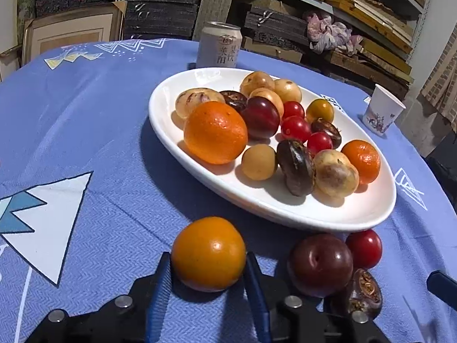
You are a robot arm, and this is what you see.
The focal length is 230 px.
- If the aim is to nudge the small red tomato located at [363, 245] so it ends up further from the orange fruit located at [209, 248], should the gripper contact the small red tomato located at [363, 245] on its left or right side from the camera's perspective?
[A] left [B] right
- A
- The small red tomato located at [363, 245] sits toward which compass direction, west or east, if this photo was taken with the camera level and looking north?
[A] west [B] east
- B
